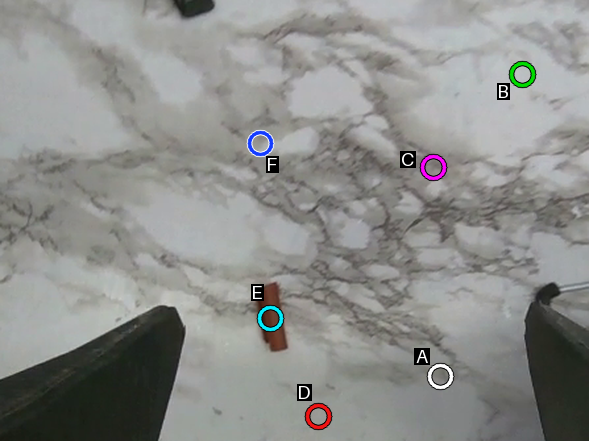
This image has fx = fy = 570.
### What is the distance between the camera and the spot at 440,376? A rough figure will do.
14 in

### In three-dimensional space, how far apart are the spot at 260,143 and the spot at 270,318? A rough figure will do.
5 in

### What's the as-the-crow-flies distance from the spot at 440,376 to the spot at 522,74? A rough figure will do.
9 in

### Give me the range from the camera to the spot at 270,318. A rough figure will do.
14 in

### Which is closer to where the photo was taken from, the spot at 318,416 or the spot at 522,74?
the spot at 318,416

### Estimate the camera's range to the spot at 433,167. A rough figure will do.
16 in

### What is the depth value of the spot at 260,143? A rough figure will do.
15 in

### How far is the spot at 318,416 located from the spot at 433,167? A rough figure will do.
7 in

